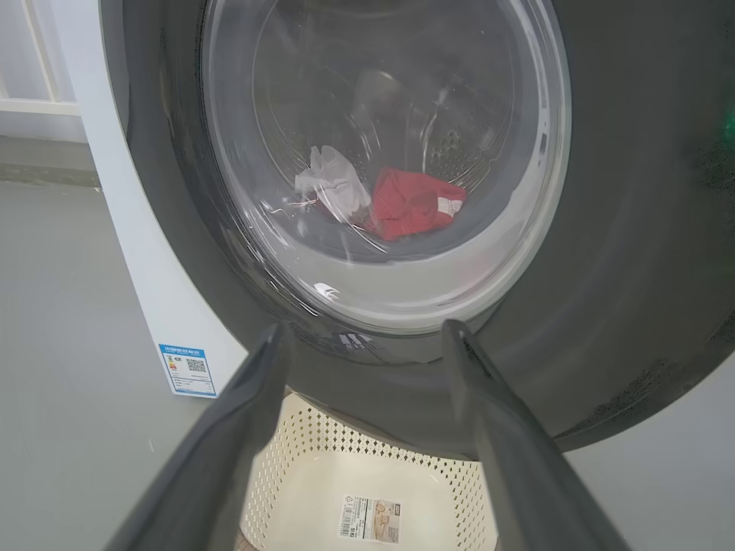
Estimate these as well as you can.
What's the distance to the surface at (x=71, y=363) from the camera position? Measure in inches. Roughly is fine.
Estimated at 27 in.
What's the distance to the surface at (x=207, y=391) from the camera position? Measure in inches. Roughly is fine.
Estimated at 24 in.
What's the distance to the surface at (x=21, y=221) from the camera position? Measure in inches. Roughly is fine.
Estimated at 43 in.
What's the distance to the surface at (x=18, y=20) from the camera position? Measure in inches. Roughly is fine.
Estimated at 41 in.
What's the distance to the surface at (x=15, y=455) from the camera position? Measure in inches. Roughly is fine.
Estimated at 21 in.
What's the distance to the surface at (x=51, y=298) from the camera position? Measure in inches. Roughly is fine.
Estimated at 33 in.
